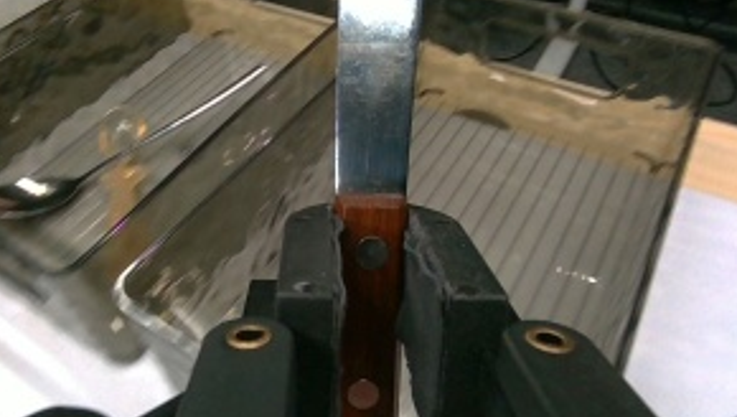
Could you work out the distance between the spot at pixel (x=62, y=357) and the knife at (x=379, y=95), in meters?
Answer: 0.232 meters
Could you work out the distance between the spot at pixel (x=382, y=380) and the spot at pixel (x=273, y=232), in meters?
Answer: 0.187 meters
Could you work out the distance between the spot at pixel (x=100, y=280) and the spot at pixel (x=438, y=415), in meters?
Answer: 0.171 meters
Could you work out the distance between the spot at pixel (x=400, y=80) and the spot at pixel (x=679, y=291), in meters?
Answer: 0.242 meters
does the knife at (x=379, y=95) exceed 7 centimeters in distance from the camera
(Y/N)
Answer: Y
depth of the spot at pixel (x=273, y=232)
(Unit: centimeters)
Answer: 27.3 centimeters
